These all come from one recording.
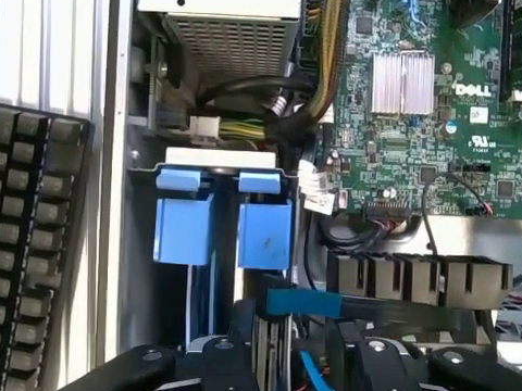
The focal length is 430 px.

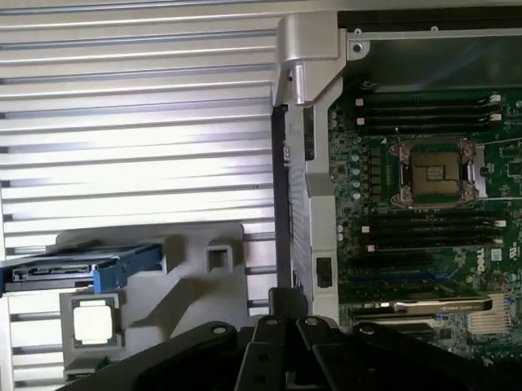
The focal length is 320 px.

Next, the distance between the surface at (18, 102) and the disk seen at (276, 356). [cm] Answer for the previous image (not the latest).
Around 28.2 centimetres
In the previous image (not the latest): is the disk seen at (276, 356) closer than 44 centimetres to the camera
Yes
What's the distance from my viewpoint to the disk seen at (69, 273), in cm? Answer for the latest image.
Around 22.4 centimetres
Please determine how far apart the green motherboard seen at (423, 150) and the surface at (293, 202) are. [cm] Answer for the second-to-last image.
Around 17.5 centimetres
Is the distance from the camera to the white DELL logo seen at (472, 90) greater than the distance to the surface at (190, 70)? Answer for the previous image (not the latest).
Yes
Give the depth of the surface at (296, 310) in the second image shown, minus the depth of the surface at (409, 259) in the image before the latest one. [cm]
-11.5 centimetres
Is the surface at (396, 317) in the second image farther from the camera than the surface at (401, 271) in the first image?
Yes
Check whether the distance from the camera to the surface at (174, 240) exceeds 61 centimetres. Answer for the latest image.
No
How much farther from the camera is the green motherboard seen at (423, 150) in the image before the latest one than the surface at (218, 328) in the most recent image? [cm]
20.9 centimetres
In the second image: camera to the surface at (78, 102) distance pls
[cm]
Around 37.2 centimetres
